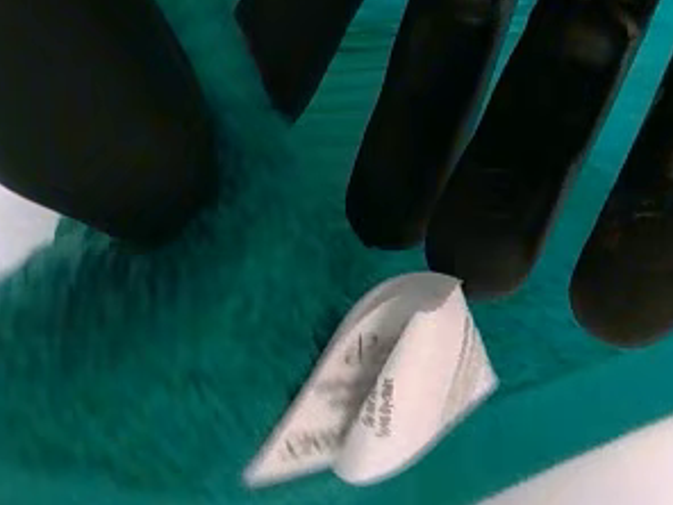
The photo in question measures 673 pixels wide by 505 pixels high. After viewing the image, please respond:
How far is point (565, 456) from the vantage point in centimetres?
21.1

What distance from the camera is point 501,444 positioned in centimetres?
20.7

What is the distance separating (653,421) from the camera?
22.3cm

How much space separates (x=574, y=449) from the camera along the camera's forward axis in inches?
8.38

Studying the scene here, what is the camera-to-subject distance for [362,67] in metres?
0.225

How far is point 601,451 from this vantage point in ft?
0.707
